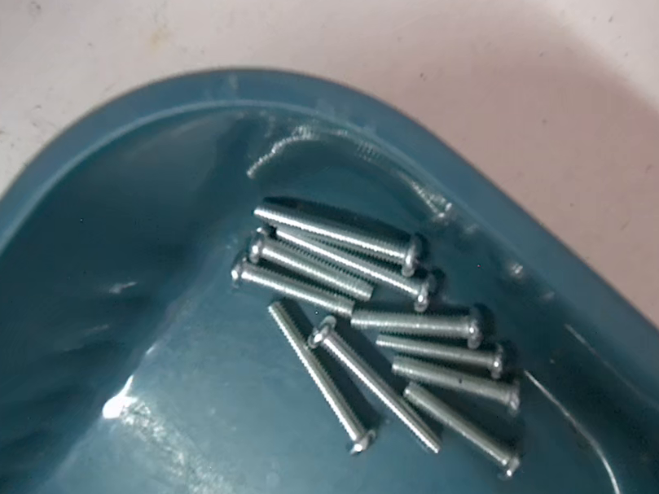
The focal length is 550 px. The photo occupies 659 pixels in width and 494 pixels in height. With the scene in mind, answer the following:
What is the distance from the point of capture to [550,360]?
0.134 m

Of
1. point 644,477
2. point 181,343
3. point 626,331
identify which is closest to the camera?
point 626,331

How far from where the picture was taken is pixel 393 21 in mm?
144

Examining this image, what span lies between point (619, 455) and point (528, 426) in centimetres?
2.3

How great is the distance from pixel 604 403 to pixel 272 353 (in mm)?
86

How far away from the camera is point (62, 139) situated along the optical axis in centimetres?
9.8

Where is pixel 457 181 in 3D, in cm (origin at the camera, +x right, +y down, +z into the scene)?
(1.9, -0.9, 8.1)

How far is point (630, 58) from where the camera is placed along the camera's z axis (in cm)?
13.3

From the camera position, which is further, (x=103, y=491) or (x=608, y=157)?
(x=103, y=491)

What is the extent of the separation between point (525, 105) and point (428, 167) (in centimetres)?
7.1

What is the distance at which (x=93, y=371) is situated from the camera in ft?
0.494

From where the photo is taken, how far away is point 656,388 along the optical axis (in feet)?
0.247

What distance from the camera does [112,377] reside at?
0.155m

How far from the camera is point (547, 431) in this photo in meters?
0.137

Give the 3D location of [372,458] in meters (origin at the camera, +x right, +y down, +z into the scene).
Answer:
(0.012, 0.053, 0.146)

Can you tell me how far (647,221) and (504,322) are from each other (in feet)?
0.142

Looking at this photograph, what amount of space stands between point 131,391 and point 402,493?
0.079 m

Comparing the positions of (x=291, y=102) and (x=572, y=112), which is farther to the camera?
(x=572, y=112)

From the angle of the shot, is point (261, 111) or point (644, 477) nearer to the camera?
point (261, 111)

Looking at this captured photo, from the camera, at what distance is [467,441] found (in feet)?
0.461

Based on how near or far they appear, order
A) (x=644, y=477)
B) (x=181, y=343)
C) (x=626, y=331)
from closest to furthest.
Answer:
1. (x=626, y=331)
2. (x=644, y=477)
3. (x=181, y=343)

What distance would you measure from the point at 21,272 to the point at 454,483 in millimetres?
111

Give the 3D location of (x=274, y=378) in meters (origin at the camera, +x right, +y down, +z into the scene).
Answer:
(-0.014, 0.034, 0.149)
